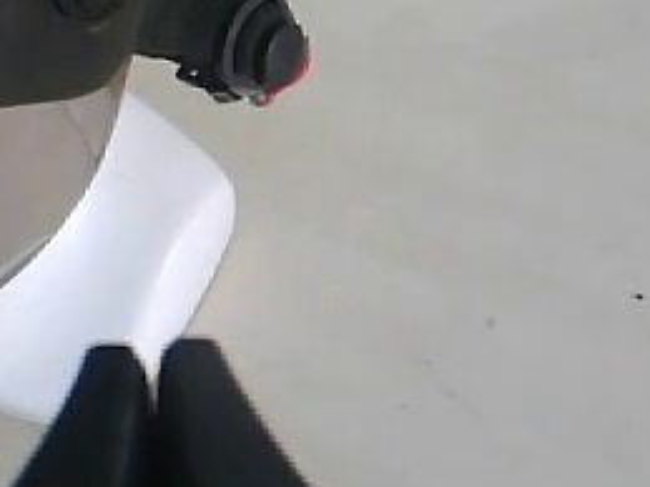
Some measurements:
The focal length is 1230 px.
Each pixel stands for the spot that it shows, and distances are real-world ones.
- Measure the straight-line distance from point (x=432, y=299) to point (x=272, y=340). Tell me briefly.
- As the crow flies, point (x=432, y=299) to point (x=272, y=340) is 0.07 m.
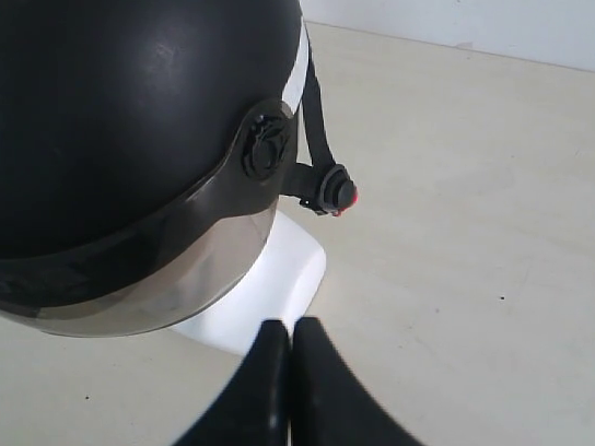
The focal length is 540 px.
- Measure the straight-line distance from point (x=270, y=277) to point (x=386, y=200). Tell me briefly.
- As the crow flies, point (x=270, y=277) to point (x=386, y=200) is 0.18 m.
